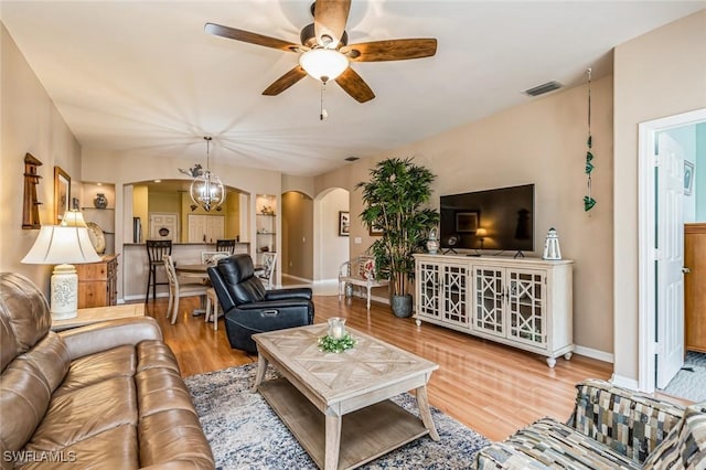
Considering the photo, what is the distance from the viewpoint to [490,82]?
10.6 feet

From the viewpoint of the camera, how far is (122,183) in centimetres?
592

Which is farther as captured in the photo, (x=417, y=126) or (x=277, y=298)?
(x=417, y=126)

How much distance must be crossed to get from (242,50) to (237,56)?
12 cm

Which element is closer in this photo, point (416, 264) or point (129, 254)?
point (416, 264)

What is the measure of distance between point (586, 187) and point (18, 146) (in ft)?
16.4

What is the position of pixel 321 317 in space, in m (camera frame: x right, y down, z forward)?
(-0.48, 1.25, 5.05)

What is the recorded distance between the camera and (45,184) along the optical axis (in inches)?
134

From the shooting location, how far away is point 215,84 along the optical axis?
3.23 metres

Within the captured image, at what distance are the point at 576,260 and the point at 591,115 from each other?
144 cm

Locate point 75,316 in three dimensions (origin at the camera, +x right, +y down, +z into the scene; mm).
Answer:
(-2208, 645, 2650)

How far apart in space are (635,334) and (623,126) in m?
1.64

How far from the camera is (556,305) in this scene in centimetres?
316

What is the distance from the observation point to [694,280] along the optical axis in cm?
318

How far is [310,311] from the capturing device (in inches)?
134

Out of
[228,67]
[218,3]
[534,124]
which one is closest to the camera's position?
[218,3]

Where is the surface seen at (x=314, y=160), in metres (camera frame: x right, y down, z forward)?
(-0.74, -1.45, 6.46)

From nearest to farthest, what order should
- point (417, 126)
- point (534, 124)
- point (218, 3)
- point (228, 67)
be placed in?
point (218, 3) → point (228, 67) → point (534, 124) → point (417, 126)

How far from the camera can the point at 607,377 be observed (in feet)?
9.36

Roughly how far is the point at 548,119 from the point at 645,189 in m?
1.39

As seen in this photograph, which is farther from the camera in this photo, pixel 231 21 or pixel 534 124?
pixel 534 124

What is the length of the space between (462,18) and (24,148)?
358 centimetres

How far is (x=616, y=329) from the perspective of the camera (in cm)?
271
